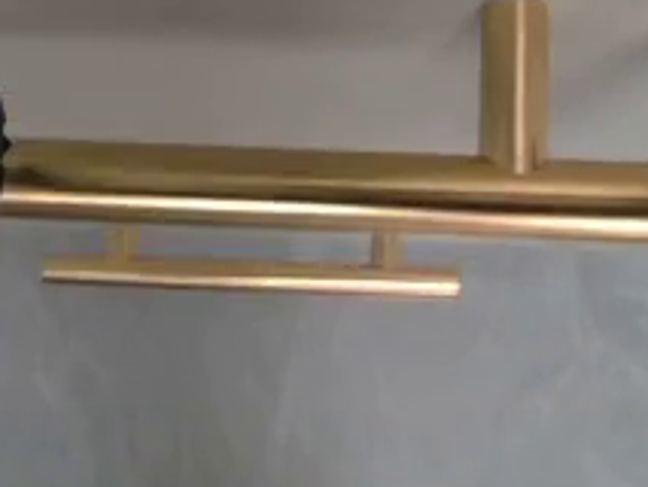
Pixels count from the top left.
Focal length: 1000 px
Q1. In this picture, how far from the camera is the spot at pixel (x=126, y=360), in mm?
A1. 551 millimetres

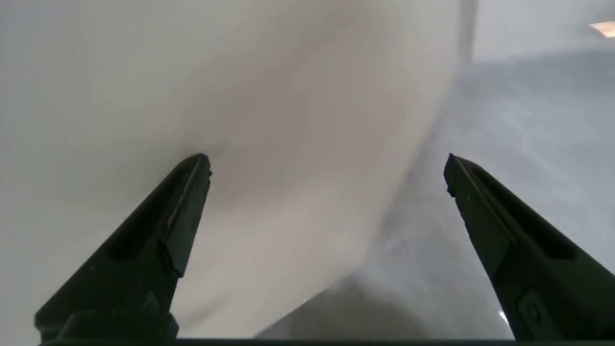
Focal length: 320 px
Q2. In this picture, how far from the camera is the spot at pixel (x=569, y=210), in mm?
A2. 519 millimetres

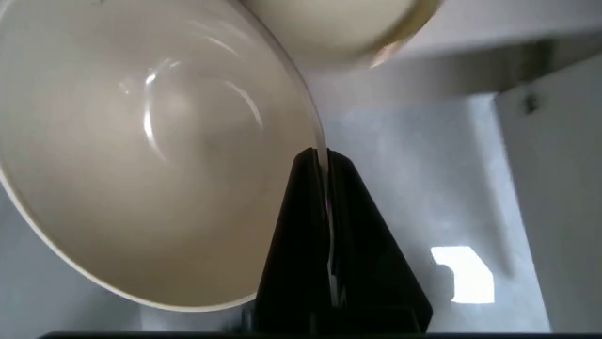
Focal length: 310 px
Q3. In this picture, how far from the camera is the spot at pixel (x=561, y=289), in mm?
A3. 410 millimetres

